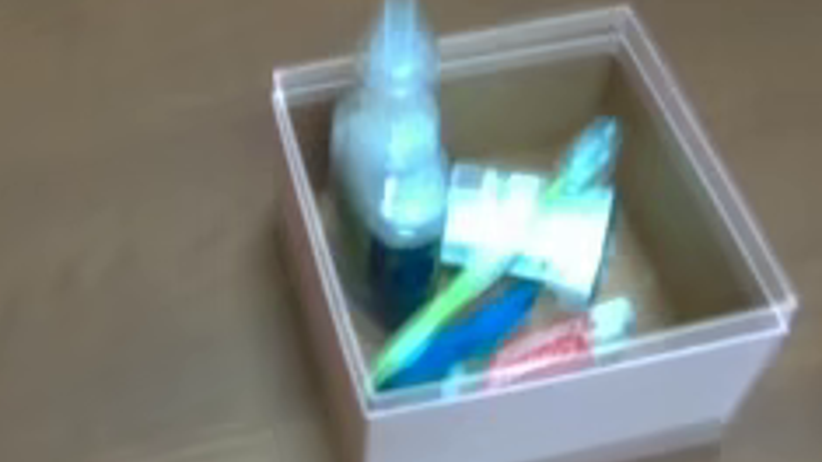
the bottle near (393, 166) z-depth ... 50 centimeters
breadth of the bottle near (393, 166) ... 5 centimeters
